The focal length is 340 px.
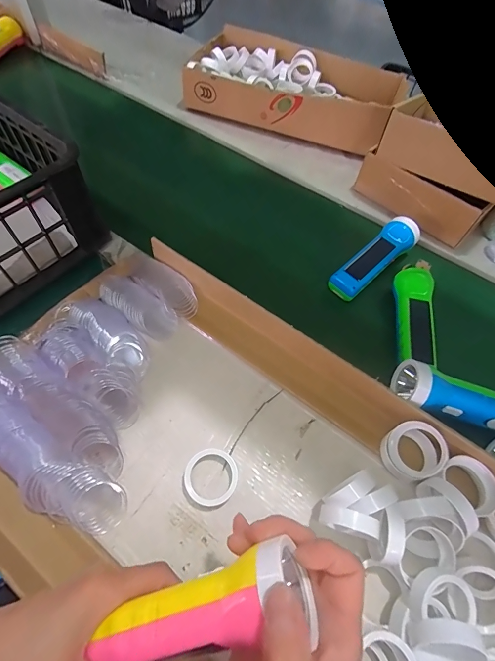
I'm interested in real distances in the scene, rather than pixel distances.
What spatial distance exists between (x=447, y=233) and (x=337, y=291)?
22.4cm

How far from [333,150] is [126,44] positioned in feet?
1.652

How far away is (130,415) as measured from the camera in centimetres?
37.8

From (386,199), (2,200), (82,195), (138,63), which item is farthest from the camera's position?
(138,63)

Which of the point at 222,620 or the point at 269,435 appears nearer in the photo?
the point at 222,620

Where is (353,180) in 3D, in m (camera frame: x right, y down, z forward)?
(0.195, -0.276, 0.628)

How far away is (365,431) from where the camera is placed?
0.380 metres

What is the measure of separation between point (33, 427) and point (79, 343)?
0.099 metres

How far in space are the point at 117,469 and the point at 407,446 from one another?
1.027ft

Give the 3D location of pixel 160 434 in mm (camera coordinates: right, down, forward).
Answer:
(-95, 114, 374)

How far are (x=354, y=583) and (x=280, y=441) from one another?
185 mm

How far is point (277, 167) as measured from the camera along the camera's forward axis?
0.640 metres

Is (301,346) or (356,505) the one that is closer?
(356,505)

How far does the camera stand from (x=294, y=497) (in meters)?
0.349

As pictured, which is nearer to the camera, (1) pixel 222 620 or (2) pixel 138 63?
(1) pixel 222 620

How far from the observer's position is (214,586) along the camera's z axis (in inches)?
7.73

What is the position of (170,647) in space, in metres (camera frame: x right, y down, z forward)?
(-0.043, 0.175, 0.189)

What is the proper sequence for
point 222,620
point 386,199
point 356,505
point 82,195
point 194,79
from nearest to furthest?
point 222,620 < point 356,505 < point 82,195 < point 386,199 < point 194,79

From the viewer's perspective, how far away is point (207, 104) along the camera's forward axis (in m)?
0.678

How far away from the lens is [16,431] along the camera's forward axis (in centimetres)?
32.8

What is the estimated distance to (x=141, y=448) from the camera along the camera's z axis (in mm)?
365

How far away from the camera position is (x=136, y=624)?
0.657 feet

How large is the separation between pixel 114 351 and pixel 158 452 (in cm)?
12.3
